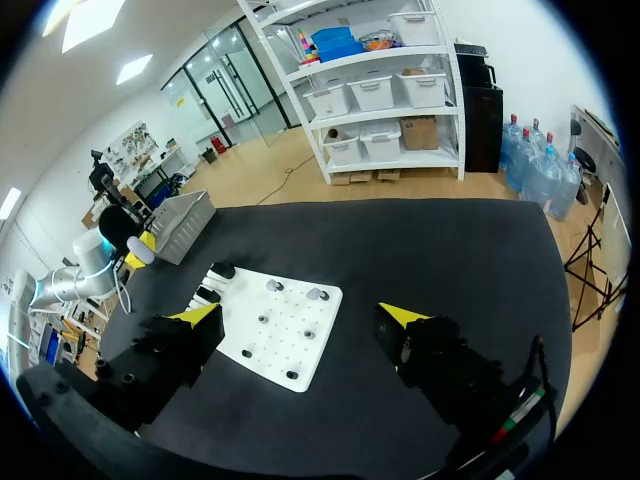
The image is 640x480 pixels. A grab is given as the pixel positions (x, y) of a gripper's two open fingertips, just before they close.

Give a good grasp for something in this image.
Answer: [[215, 285], [235, 258]]

